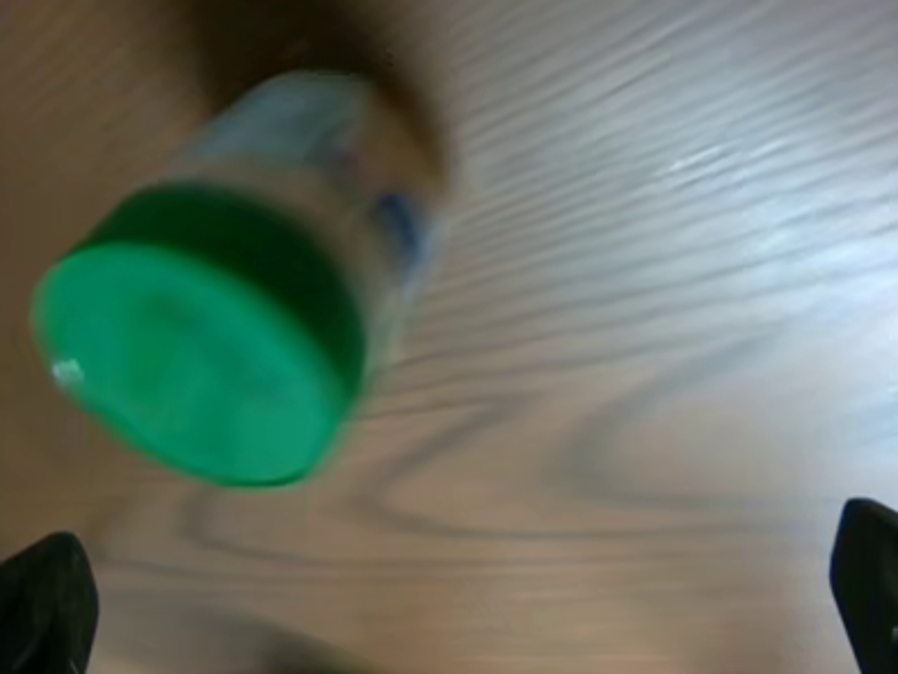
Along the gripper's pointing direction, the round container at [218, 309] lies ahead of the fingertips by 4.7 cm.
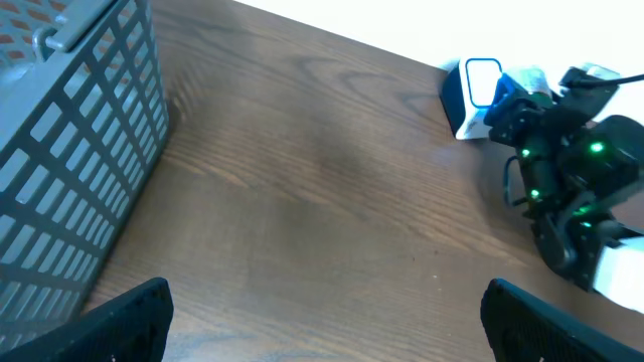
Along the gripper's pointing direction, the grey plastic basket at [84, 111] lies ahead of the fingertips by 16.6 cm.
